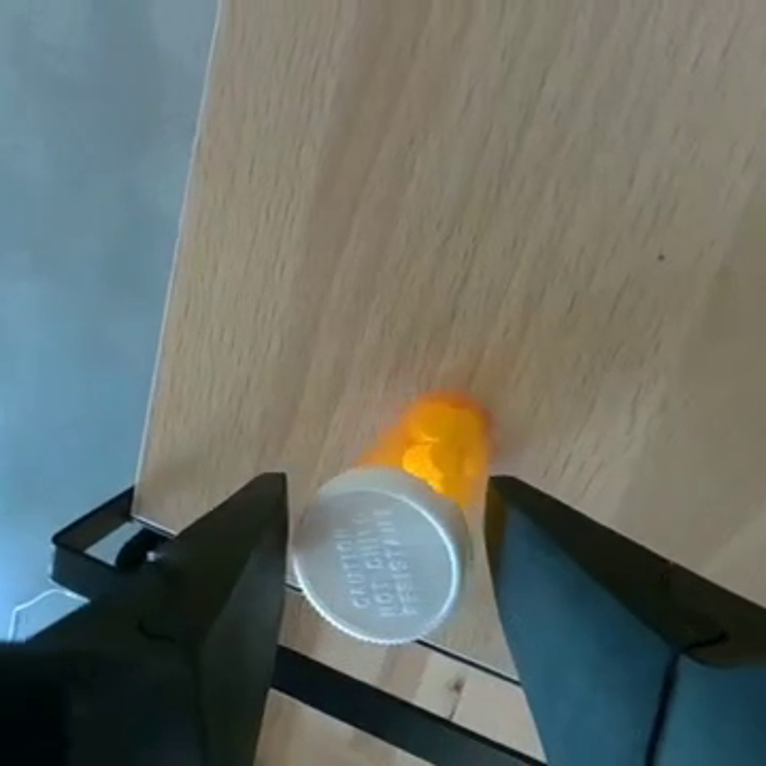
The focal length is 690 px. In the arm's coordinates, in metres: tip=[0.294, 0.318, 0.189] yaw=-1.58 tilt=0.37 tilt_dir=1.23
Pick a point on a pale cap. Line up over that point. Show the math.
Pale cap: pixel (381, 558)
Spot straight below the gripper: (400, 508)
Error right in the picture: about 0.000 m
Error up in the picture: about -0.004 m
Picture right, in the arm's axes = (cos(yaw), sin(yaw)) = (cos(-1.58), sin(-1.58)) = (-0.009, -1.000)
Picture up, in the arm's axes = (-sin(yaw), cos(yaw)) = (1.000, -0.009)
Move = error right * picture right + error up * picture up = 0.000 * (-0.009, -1.000) + (-0.004) * (1.000, -0.009) = (-0.004, 0.000) m
New position = tip + move = (0.294, 0.318) + (-0.004, 0.000) = (0.290, 0.318) m
Length of the move = sqrt((-0.004)^2 + 0.000^2) = 0.004 m
Lined up before the move (within 0.02 m)? 0.004 < 0.02, so yes
